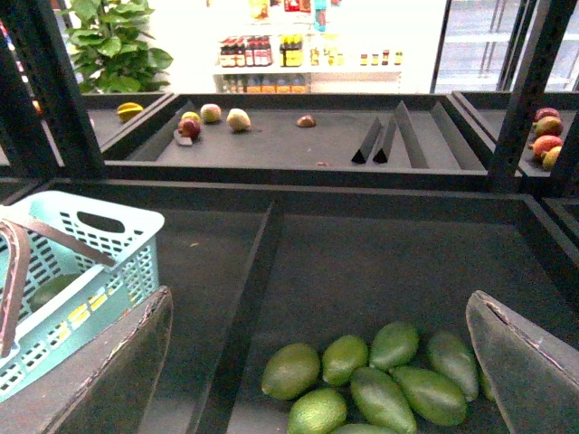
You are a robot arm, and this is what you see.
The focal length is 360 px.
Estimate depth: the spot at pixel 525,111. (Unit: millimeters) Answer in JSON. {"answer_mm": 730}
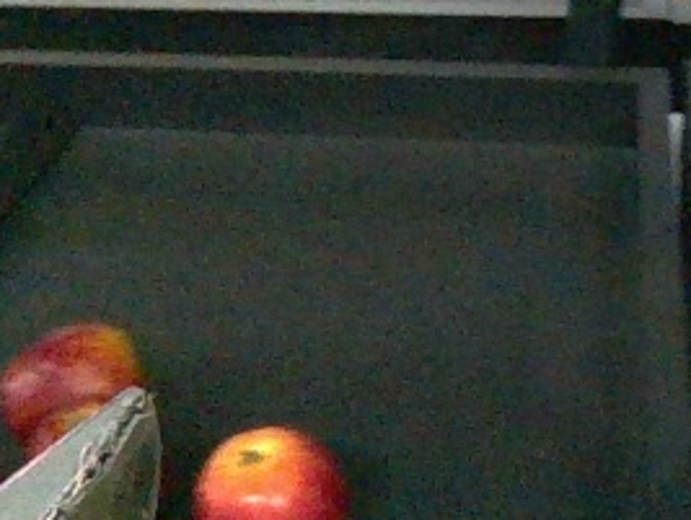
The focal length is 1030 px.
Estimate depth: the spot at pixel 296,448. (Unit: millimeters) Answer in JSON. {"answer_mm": 580}
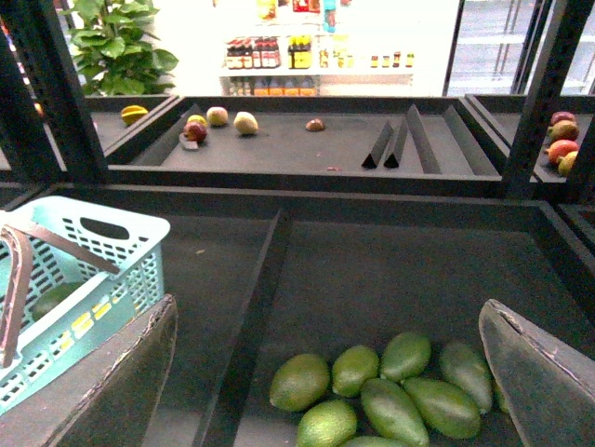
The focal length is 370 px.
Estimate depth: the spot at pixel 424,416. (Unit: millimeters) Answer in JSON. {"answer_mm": 467}
